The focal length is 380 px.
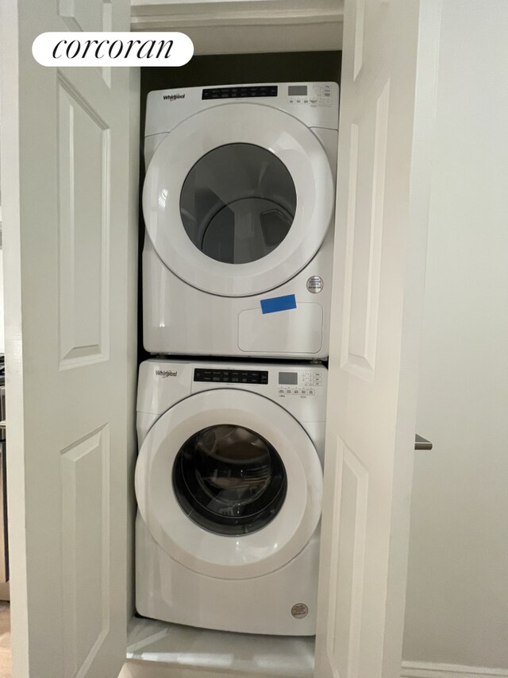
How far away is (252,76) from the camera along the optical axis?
4.94 ft

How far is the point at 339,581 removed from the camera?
2.70 feet

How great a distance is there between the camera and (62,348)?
0.67 meters

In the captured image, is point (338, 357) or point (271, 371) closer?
point (338, 357)

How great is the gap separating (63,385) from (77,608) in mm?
460

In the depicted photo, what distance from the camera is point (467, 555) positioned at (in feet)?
3.57

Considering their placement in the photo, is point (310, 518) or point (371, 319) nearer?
point (371, 319)

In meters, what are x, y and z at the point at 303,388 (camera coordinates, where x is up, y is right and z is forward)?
(-0.13, 0.13, 1.02)

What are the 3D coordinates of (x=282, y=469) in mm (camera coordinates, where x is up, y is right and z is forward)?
(-380, 82, 1105)

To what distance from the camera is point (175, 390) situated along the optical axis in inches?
41.4

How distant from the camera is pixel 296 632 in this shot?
3.44ft

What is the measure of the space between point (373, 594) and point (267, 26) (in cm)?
131

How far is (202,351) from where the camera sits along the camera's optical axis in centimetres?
107

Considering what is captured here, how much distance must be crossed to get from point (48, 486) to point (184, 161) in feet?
2.74

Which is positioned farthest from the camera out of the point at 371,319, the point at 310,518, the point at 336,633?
the point at 310,518

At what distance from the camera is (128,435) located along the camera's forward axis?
1.05 meters

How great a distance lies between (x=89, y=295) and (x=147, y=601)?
0.91m

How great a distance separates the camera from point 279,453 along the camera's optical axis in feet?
3.35

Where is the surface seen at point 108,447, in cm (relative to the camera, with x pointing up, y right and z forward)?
(-25, -34, 88)

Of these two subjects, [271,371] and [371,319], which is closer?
[371,319]

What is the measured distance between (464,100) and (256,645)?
161cm

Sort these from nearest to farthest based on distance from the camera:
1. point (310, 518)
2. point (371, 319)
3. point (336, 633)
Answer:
point (371, 319) → point (336, 633) → point (310, 518)

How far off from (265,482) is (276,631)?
0.39 meters
